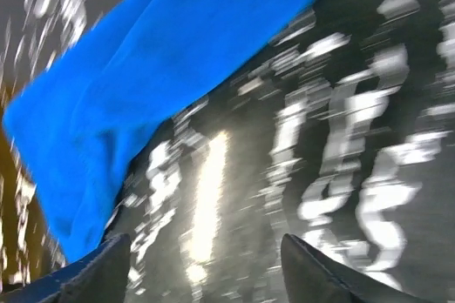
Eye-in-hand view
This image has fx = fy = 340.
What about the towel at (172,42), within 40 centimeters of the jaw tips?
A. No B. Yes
B

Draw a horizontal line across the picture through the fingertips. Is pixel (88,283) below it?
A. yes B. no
A

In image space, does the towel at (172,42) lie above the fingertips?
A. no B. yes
B

